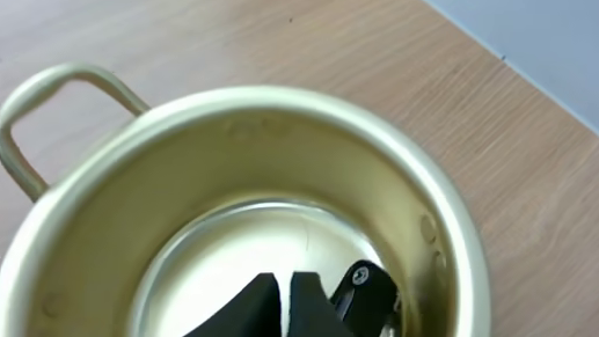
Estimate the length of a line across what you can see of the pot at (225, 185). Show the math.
Real size ≈ 16.0 cm
Edges: (10, 248), (483, 256)
Apparent size = √((483 − 10)² + (256 − 248)²) = 473 px
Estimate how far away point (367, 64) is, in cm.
29.9
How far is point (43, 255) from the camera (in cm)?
15.4
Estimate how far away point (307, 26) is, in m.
0.32
